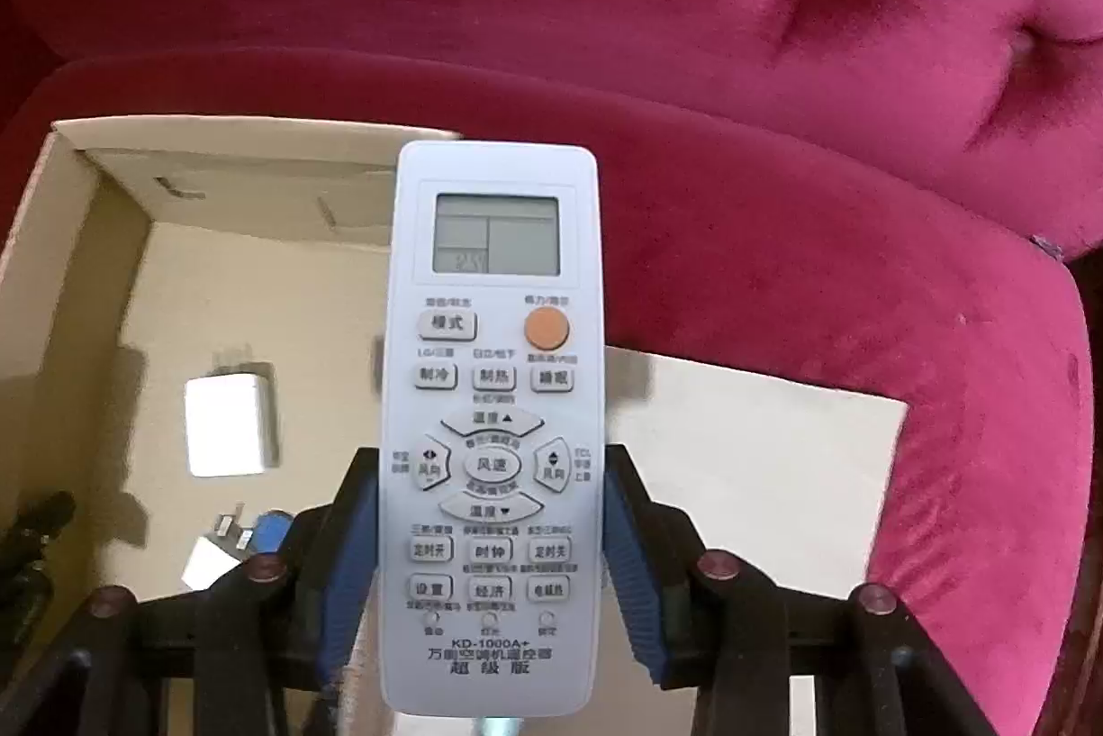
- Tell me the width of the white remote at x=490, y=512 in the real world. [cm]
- approx. 4.5 cm
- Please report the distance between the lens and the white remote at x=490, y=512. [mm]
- approx. 105 mm
